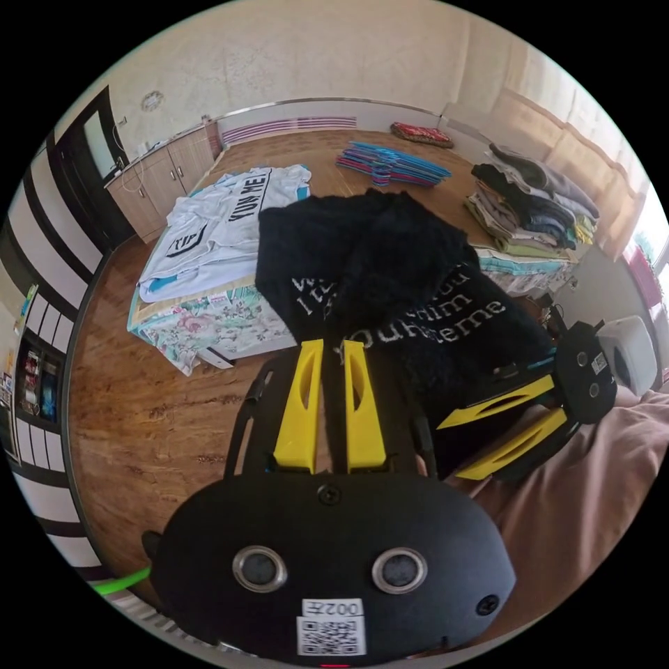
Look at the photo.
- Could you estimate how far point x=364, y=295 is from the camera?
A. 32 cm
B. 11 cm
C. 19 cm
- A
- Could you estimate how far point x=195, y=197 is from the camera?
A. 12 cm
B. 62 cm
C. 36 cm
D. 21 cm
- B
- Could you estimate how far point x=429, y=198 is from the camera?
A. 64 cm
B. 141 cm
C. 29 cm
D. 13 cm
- A
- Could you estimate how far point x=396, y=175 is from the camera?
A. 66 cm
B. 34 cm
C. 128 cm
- A
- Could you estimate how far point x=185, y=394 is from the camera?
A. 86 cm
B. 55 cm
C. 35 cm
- A
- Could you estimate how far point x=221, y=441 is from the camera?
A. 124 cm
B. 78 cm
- B
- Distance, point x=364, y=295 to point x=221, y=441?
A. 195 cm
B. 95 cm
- B
